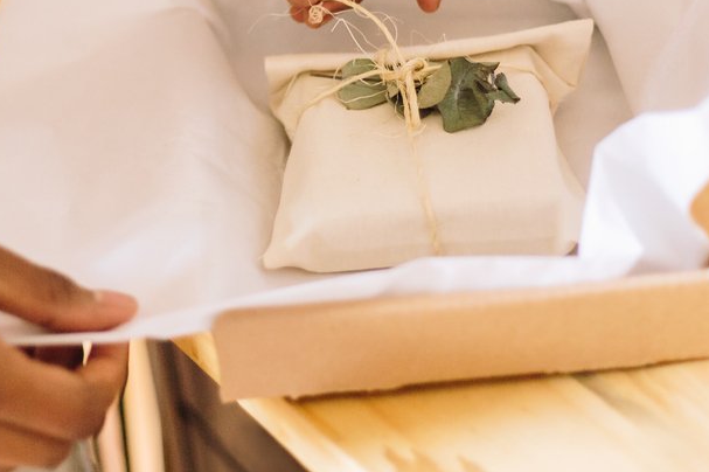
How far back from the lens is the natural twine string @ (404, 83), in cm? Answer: approx. 90.8 centimetres
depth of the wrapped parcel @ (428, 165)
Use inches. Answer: approx. 34.8 inches
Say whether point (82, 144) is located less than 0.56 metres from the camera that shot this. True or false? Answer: false
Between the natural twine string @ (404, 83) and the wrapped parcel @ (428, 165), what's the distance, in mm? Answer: approx. 45 millimetres
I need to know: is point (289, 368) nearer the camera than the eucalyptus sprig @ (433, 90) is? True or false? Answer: true
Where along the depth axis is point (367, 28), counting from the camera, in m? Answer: approx. 1.005 metres
